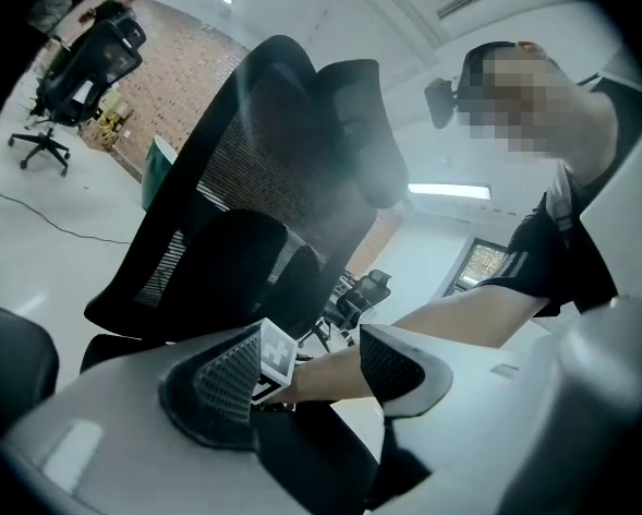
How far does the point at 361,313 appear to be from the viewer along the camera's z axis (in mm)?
1697

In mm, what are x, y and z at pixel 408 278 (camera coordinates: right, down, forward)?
(1437, 358, 2555)

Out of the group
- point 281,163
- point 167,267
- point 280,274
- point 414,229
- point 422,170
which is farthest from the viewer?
point 414,229

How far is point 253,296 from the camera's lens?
285 mm

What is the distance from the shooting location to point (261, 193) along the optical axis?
0.225m

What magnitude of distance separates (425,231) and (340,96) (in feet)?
10.459

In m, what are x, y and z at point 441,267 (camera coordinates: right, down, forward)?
(1.849, 0.174, 2.226)

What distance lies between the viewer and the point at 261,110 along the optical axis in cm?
17.3

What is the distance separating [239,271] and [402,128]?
2611mm

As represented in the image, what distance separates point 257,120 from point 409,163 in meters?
2.861

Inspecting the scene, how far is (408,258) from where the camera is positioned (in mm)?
2762

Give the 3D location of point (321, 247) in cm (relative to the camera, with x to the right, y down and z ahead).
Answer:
(0.0, -2.4, 37.9)

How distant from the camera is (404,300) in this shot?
2.402 metres

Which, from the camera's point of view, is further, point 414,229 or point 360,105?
point 414,229

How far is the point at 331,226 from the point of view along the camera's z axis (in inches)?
14.97

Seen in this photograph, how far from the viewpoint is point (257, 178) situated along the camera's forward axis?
21.3 centimetres

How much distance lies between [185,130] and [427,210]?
4.165 meters

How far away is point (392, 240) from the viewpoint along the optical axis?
3.227 meters

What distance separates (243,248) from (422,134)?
8.419 feet

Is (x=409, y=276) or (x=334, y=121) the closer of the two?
(x=334, y=121)

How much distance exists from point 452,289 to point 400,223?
5.548ft

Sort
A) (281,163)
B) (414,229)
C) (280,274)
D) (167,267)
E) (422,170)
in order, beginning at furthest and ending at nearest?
1. (414,229)
2. (422,170)
3. (280,274)
4. (281,163)
5. (167,267)

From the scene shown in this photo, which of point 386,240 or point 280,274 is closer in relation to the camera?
point 280,274
